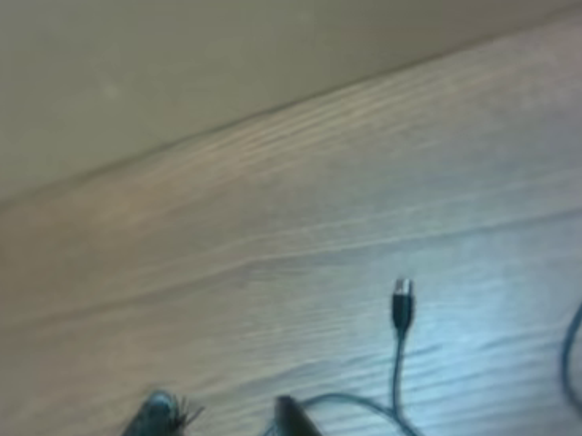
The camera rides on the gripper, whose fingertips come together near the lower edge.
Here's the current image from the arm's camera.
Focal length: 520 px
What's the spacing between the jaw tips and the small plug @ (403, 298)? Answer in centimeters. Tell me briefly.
Distance from the fingertips to the small plug @ (403, 298): 36.2 cm.
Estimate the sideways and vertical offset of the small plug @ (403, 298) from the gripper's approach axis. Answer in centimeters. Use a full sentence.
Move 13.8 cm right and 15.7 cm down.
